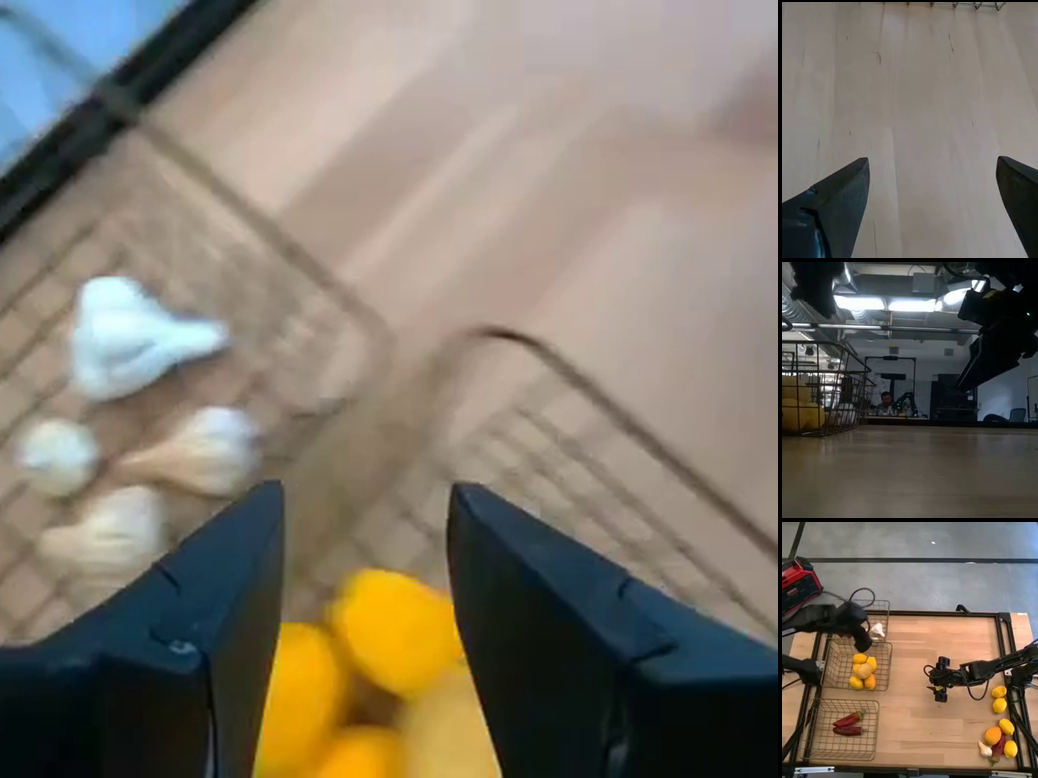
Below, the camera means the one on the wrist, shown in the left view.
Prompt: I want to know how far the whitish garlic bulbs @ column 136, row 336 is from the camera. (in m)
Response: approx. 0.319 m

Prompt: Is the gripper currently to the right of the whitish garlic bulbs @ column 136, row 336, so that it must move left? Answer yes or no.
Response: yes

